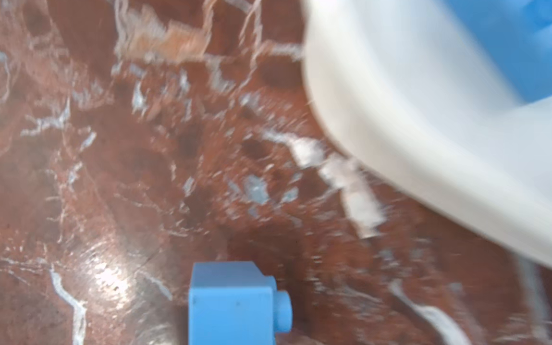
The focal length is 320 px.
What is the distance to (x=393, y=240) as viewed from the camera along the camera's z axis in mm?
126

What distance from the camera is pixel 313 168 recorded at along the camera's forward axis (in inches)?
4.94

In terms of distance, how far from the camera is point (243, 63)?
4.96 inches

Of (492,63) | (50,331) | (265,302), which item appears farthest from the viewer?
(492,63)

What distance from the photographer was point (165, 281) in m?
0.116

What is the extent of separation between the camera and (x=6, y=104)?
116 millimetres

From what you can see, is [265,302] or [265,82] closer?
[265,302]

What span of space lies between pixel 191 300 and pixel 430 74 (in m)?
0.114

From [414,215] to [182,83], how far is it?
3.94 inches

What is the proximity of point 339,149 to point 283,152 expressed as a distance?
0.069 feet

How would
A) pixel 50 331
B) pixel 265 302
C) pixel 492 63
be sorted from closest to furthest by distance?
pixel 265 302, pixel 50 331, pixel 492 63

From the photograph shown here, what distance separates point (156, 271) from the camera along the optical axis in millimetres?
116

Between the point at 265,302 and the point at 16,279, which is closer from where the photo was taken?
the point at 265,302

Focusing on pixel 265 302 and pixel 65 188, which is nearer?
pixel 265 302

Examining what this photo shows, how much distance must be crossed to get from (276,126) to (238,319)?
73 millimetres

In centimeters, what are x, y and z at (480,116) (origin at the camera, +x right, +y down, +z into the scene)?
(7.4, -1.9, 13.0)

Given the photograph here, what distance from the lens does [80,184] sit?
0.116 meters

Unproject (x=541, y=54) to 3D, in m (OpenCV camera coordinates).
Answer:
(0.084, -0.035, 0.117)

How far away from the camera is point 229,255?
0.393 feet

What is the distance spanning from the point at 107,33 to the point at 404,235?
5.31 inches

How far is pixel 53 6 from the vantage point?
121mm

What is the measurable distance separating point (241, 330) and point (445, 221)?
9.3 centimetres

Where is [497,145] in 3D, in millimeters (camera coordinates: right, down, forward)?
(80, -8, 129)
